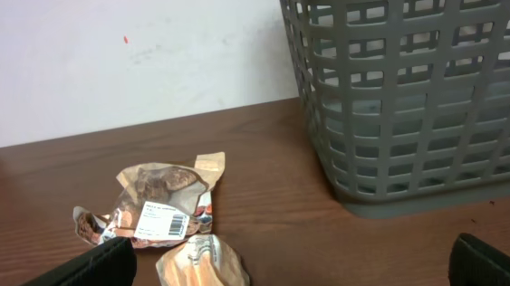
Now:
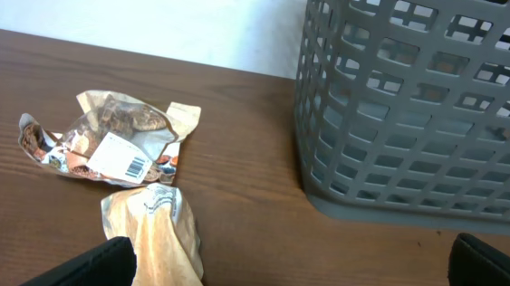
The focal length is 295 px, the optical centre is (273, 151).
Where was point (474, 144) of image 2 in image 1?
[484, 105]
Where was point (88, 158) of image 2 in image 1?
[134, 230]
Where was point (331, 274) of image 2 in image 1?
[385, 277]
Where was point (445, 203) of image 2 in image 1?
[483, 171]
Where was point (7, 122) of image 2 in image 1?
[68, 217]
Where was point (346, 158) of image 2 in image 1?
[361, 159]
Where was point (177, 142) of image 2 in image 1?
[208, 191]
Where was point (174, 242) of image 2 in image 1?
[219, 285]
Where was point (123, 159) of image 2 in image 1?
[164, 221]
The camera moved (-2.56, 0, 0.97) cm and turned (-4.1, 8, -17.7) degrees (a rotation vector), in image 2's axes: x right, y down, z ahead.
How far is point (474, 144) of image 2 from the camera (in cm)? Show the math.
In image 1: (484, 105)
Lens distortion: small
Without the rotation = (484, 105) rotated by (4.1, -8, 17.7) degrees = (435, 144)
Shift in x = 435 - 474 = -39 px
Pixels from centre = 435 - 273 = 162 px
Depth = (focal length * move right - pixels from centre * move ahead) / shift = (295 * (-2.56) - 162 * 0.97) / (-39) = (-755.2 - 157.14) / (-39) = -912.34 / (-39) = 23.4 cm
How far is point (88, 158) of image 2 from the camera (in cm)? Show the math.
In image 1: (134, 230)
Lens distortion: small
Without the rotation = (134, 230) rotated by (4.1, -8, 17.7) degrees = (66, 158)
Shift in x = 66 - 88 = -22 px
Pixels from centre = 66 - 273 = -207 px
Depth = (focal length * move right - pixels from centre * move ahead) / shift = (295 * (-2.56) - (-207) * 0.97) / (-22) = (-755.2 - (-200.79)) / (-22) = -554.41 / (-22) = 25.2 cm
